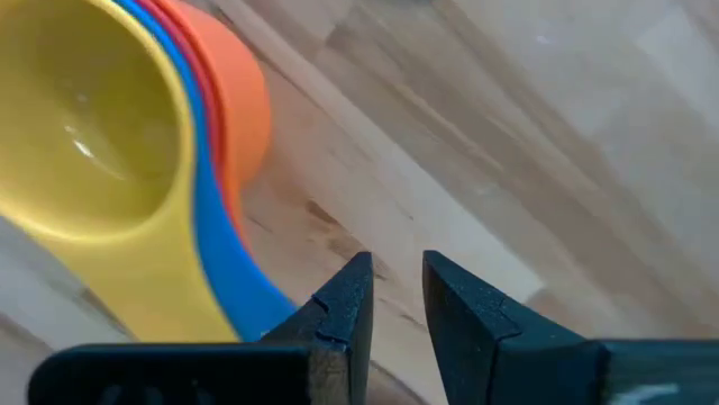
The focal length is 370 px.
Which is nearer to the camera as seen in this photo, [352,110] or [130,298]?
[130,298]

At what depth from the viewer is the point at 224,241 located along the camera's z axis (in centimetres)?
10.2

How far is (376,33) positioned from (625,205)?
126 mm

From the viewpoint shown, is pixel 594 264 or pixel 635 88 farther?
pixel 594 264

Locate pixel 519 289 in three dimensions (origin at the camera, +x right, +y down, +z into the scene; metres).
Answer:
(0.072, 0.040, 0.170)

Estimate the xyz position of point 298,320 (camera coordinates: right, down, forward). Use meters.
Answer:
(-0.012, 0.020, 0.064)

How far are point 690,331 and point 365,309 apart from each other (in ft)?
0.60

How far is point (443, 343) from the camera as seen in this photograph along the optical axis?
0.279 feet

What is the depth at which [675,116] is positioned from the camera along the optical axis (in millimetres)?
141

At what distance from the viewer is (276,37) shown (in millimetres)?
148

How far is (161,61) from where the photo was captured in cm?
9.0

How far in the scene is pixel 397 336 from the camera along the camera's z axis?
18.5 cm

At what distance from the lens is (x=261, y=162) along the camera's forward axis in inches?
6.30

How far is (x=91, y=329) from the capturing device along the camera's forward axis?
20.4cm

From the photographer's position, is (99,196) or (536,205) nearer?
(99,196)

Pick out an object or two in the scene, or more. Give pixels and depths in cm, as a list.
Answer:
- blue cup [219, 214]: 10.2 cm
- red cup [208, 68]: 10.0 cm

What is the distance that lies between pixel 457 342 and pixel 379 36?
11.8 centimetres

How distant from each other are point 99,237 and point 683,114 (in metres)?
0.21
